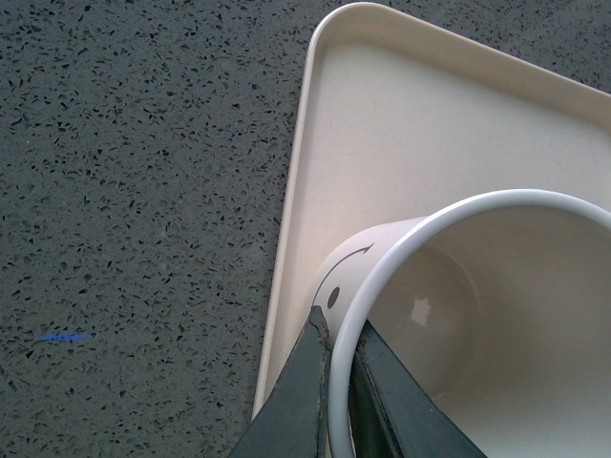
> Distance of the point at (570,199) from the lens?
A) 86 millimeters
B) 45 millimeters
A)
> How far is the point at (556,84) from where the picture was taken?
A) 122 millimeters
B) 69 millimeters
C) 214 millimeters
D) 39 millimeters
C)
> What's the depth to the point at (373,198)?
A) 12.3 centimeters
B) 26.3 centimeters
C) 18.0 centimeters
C)
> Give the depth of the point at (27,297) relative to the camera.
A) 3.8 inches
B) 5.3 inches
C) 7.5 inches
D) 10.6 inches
B)
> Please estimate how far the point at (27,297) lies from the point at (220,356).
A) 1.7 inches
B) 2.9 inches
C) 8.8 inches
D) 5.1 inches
B)
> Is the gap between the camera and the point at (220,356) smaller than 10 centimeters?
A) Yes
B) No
B)
